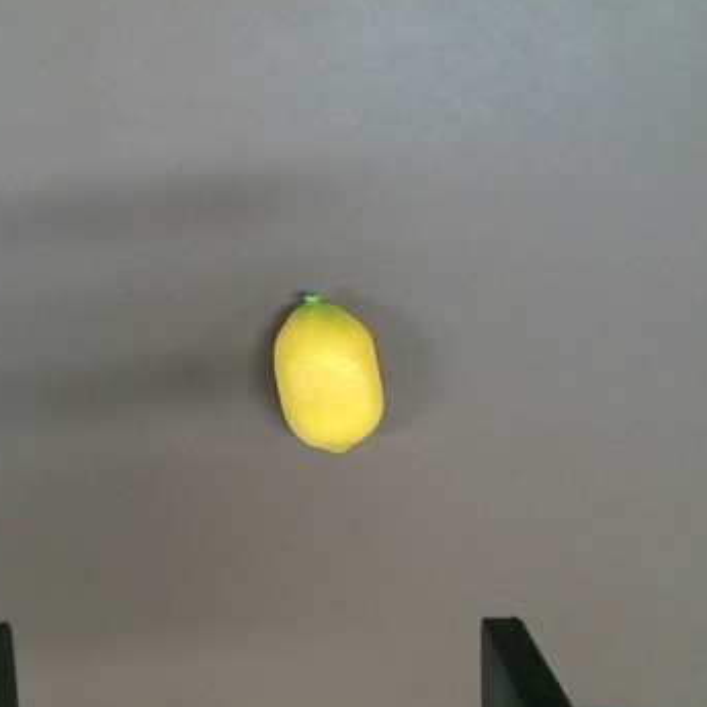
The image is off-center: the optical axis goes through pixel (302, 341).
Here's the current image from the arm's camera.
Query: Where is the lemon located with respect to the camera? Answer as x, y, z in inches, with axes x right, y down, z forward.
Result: 0.5, 0.6, 17.1
